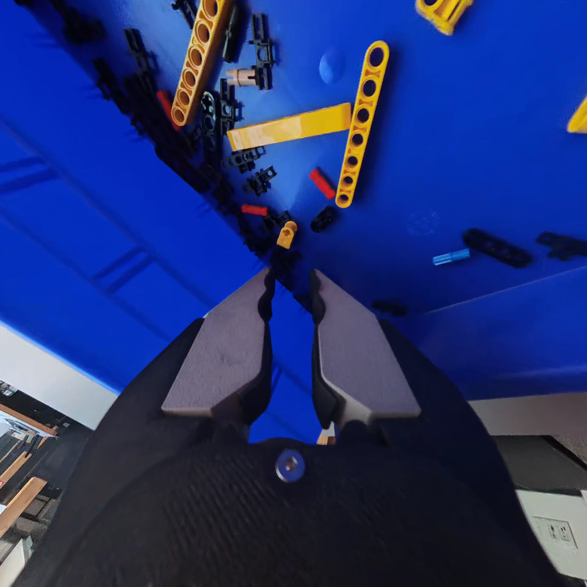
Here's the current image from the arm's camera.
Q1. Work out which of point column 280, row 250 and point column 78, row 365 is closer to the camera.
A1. Point column 78, row 365.

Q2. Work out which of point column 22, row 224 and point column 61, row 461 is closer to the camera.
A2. Point column 22, row 224.

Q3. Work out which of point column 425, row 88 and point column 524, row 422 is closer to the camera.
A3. Point column 425, row 88.

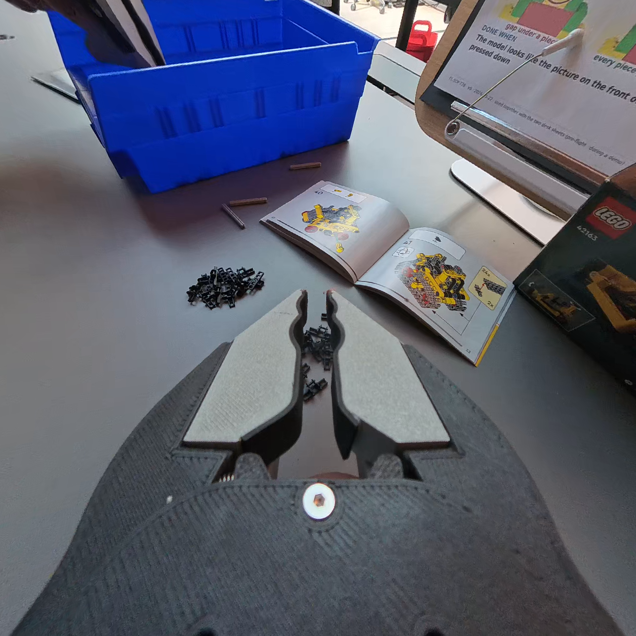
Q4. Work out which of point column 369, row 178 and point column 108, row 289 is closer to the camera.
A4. Point column 108, row 289.

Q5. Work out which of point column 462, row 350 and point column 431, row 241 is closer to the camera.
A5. Point column 462, row 350.

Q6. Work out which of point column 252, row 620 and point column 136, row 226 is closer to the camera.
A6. Point column 252, row 620.

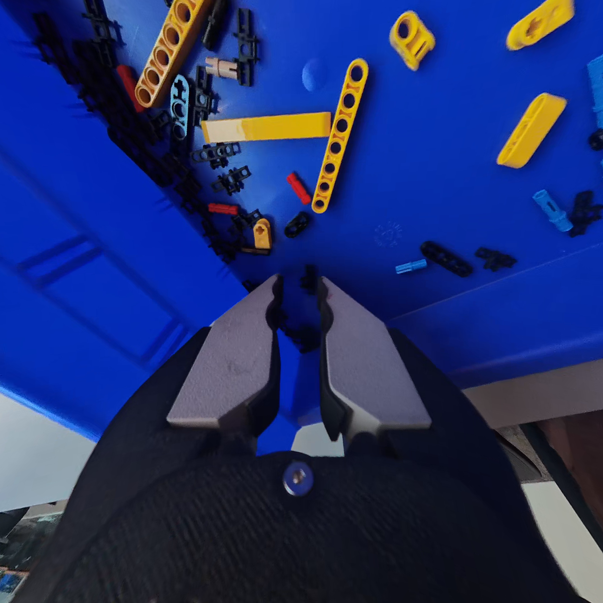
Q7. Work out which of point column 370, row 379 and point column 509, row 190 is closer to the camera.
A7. Point column 370, row 379.

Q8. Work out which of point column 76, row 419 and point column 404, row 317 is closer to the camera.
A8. Point column 76, row 419.

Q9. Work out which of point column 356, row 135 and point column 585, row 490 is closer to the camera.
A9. Point column 356, row 135.

